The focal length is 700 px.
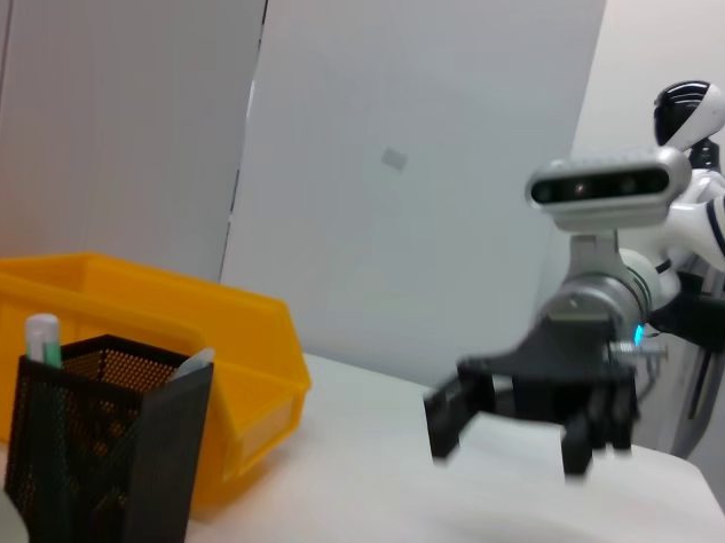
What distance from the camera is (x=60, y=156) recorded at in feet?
1.897

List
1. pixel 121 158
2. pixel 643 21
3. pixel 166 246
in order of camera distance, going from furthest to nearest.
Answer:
pixel 643 21
pixel 166 246
pixel 121 158

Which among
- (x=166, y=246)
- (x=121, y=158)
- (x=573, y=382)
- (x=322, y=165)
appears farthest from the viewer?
(x=322, y=165)

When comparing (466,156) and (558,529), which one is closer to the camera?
(558,529)

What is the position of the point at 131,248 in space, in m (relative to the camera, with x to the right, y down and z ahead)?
(-0.234, -0.024, 0.707)

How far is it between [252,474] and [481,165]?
1.587 feet

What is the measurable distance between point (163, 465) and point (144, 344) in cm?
7.7

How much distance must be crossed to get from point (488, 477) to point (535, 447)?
0.387ft

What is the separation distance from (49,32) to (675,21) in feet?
7.481

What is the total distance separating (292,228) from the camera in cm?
88.7

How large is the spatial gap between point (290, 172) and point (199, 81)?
0.167m

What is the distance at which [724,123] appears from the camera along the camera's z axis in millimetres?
1936

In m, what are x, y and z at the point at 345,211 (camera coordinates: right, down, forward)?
(-0.022, -0.075, 0.872)

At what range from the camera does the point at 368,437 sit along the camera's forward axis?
24.75 inches

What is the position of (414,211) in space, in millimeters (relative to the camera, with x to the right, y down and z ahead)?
(63, -74, 857)

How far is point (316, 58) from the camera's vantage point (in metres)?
0.860

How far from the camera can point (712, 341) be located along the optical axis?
187.3 cm

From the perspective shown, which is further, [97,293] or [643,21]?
[643,21]

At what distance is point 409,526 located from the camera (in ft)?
1.573

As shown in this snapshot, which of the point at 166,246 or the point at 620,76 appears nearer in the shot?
the point at 166,246

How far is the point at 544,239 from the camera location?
0.838 metres

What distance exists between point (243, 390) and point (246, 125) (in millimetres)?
440

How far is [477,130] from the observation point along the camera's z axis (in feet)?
2.742
